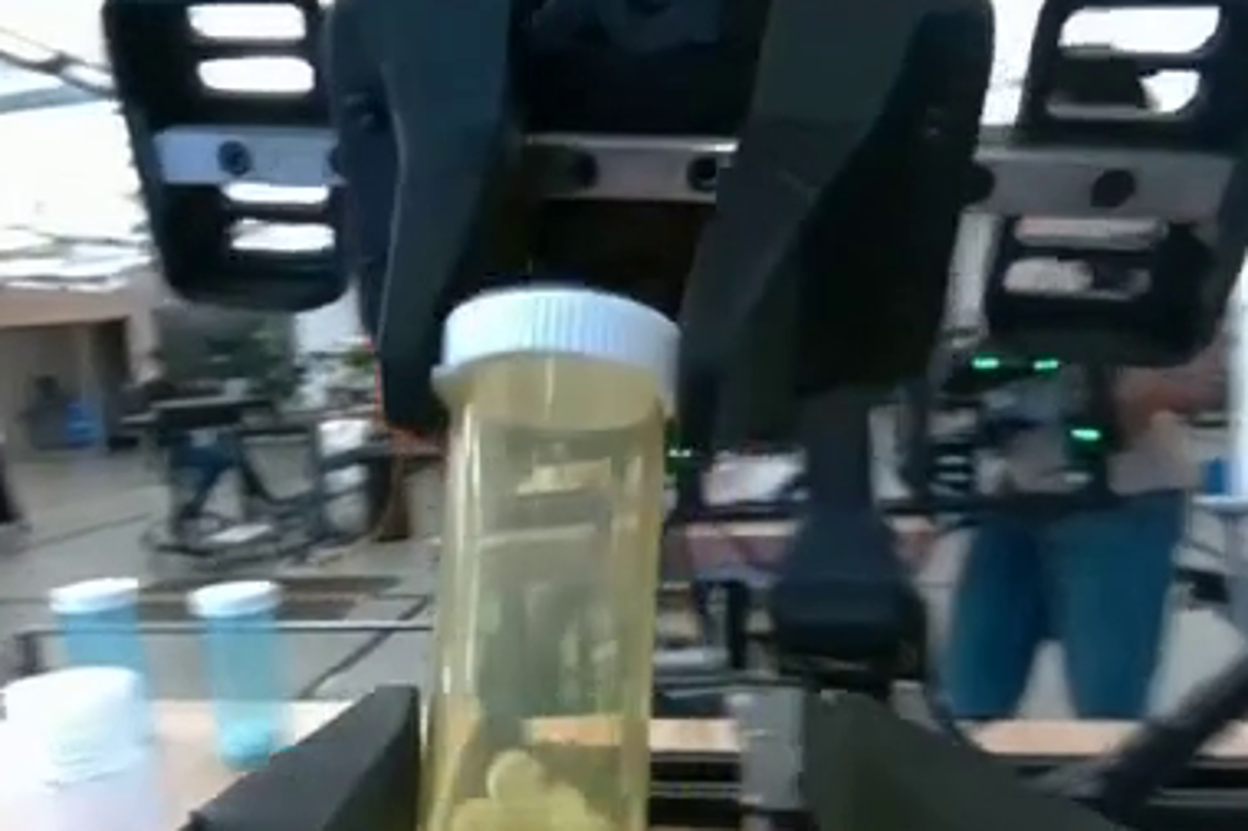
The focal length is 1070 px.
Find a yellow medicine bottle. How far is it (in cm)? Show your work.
Position in the image: (533, 668)
Edges: (439, 615), (652, 628)
Apparent span = sqrt((652 - 439)^2 + (628 - 615)^2) = 213 px
Real span ≈ 2.1 cm
Depth = focal length * real span / apparent span = 1070 * 2.1 / 213 = 10.5 cm
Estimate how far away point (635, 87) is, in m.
0.177
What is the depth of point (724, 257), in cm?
13.3
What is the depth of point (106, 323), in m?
5.418
